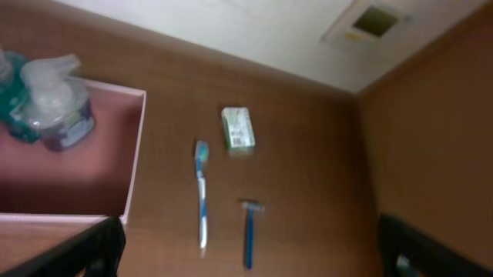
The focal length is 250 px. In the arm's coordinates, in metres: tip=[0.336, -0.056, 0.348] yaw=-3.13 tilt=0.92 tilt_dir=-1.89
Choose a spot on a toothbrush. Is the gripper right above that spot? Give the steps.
Toothbrush: pixel (201, 147)
Spot straight below the gripper: (155, 243)
Offset right in the picture: about 0.058 m
Offset up in the picture: about 0.169 m
Picture right, in the arm's axes = (cos(yaw), sin(yaw)) = (cos(-3.13), sin(-3.13)) = (-1.000, -0.012)
Picture up, in the arm's axes = (-sin(yaw), cos(yaw)) = (0.012, -1.000)
Move = offset right * picture right + offset up * picture up = 0.058 * (-1.000, -0.012) + 0.169 * (0.012, -1.000) = (-0.056, -0.170) m
Target = tip + move = (0.336, -0.056) + (-0.056, -0.170) = (0.280, -0.226) m
Length of the move = sqrt((-0.056)^2 + (-0.170)^2) = 0.179 m
Lined up (within 0.02 m)? 0.179 >= 0.02, so no
